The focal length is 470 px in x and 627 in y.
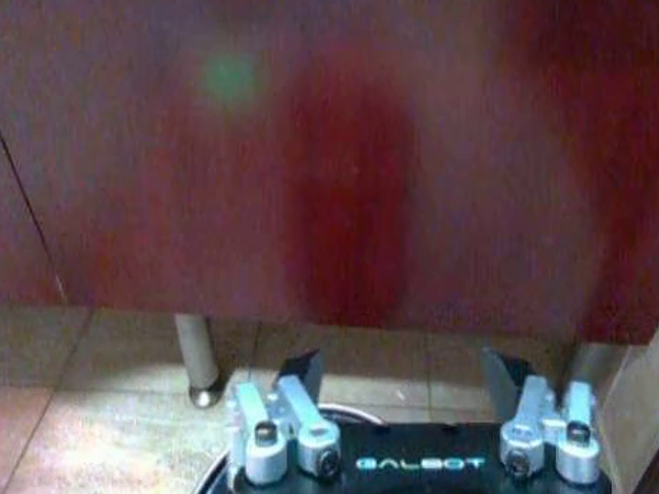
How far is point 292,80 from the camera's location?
432 mm

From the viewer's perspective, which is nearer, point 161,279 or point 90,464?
point 161,279

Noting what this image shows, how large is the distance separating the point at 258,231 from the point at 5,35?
262 millimetres

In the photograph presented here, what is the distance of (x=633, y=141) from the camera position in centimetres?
42.5

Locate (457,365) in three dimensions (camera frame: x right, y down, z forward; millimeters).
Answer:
(224, 156, 801)

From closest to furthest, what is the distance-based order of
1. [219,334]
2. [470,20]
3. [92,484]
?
1. [470,20]
2. [92,484]
3. [219,334]

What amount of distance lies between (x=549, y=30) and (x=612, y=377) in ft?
1.526

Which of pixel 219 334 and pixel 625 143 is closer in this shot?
pixel 625 143

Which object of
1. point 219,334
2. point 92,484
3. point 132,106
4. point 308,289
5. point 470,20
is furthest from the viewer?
point 219,334

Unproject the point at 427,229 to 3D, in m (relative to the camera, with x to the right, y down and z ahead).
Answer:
(0.108, -0.014, 0.505)

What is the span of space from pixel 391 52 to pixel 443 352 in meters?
0.510

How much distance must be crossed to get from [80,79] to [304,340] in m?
0.495

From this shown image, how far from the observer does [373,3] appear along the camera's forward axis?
38.8 cm

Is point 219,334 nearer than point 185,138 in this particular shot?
No

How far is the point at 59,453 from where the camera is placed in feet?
2.551

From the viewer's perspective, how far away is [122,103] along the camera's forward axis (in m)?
0.464

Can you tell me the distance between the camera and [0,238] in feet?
1.874

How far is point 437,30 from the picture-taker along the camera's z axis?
0.393 meters

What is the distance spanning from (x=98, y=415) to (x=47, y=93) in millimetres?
473

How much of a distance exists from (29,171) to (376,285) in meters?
0.380

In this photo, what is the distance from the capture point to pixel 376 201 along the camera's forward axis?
0.492m

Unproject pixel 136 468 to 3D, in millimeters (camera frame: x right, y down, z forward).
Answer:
(-291, 253, 755)

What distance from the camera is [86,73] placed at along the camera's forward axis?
1.481 feet
